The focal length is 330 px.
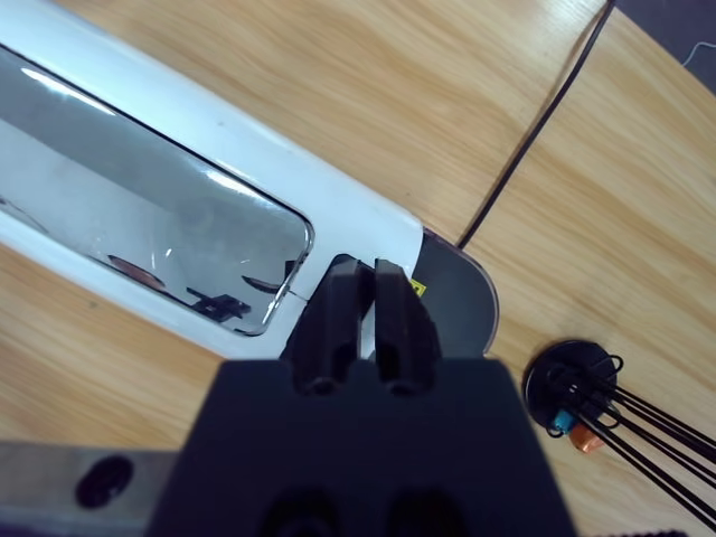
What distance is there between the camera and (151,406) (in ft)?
1.133

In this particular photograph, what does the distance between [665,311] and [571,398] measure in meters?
0.160

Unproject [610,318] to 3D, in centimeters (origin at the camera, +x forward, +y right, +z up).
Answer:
(37.5, 27.6, -3.9)

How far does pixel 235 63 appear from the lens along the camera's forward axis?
0.301 metres

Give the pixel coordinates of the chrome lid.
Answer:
(147, 223)

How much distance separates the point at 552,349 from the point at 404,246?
317 mm

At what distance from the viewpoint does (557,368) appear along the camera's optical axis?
0.368 metres

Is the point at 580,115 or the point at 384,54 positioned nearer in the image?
the point at 384,54

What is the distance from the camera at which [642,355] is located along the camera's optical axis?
387mm

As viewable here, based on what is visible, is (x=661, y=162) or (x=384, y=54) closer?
(x=384, y=54)

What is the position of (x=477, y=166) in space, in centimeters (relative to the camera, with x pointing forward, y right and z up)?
(33.5, 11.1, 11.9)

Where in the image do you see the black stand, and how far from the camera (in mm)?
(577,392), 353 mm

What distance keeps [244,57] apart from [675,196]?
0.467 metres

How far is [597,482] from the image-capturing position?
16.16 inches

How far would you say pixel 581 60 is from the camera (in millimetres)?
324

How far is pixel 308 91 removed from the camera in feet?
1.019

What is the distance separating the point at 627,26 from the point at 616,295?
0.280 metres

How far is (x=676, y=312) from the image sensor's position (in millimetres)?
382
